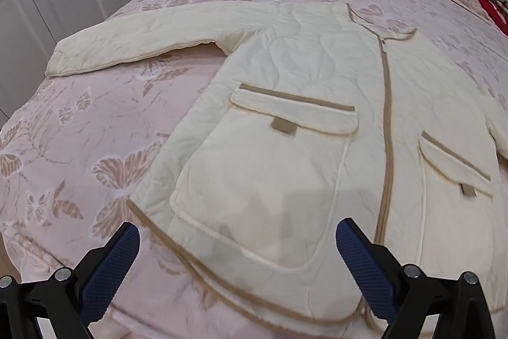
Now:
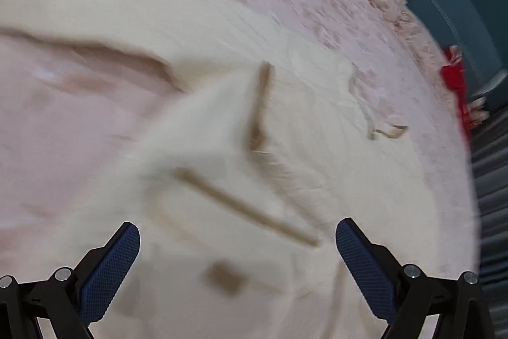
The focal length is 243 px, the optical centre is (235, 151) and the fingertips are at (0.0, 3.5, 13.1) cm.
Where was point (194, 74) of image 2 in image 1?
[235, 43]
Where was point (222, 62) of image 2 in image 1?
[249, 32]
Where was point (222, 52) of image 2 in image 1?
[246, 27]
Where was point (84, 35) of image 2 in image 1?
[161, 49]
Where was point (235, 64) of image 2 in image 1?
[257, 29]
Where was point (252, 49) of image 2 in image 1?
[263, 20]
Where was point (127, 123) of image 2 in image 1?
[206, 80]
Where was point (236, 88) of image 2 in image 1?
[260, 41]
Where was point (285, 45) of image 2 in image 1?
[286, 11]
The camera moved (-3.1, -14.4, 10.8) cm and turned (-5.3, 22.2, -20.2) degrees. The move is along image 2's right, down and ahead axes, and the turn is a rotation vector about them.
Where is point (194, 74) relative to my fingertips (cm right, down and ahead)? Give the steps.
Match in image 1: (235, 43)
Lens distortion: too large to triangulate
Estimated depth ≈ 21.6 cm
Right of the camera ≈ -3.8 cm
Down from the camera ≈ -7.1 cm
Offset = (right, down, depth) − fingertips = (-3.8, -7.1, 21.6) − (0.0, 3.5, 13.1) = (-3.8, -10.6, 8.5) cm
Would closing now pinch that exact spot? no
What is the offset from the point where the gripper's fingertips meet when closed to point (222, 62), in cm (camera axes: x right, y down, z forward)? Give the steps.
Match in image 1: (249, 32)
Lens distortion: too large to triangulate
Estimated depth ≈ 23.4 cm
Right of the camera ≈ -1.3 cm
Down from the camera ≈ -8.9 cm
Offset = (right, down, depth) − fingertips = (-1.3, -8.9, 23.4) − (0.0, 3.5, 13.1) = (-1.3, -12.4, 10.3) cm
Would closing now pinch that exact spot? no
